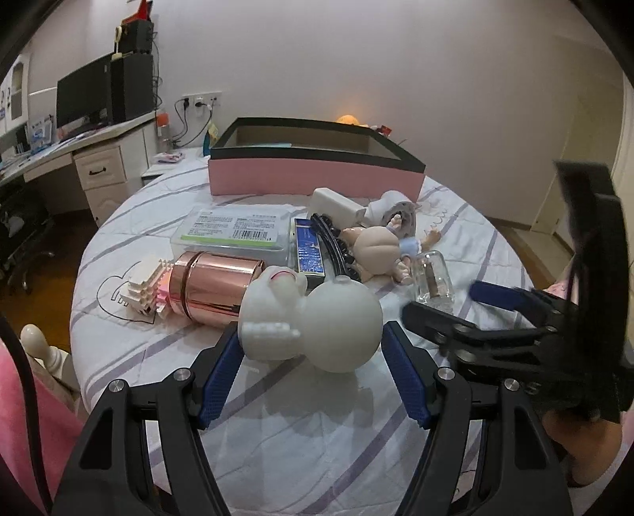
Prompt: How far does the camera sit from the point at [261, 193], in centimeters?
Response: Approx. 27.9 centimeters.

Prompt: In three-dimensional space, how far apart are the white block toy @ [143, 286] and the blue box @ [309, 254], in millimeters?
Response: Approx. 121 millimeters.

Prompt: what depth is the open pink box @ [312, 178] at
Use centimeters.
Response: Approx. 27.6 centimeters.

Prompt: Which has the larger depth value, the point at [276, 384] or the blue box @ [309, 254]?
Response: The blue box @ [309, 254].

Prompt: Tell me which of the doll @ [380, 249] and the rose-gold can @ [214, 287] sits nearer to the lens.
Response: The rose-gold can.

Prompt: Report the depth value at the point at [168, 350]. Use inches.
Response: Approx. 4.8 inches.

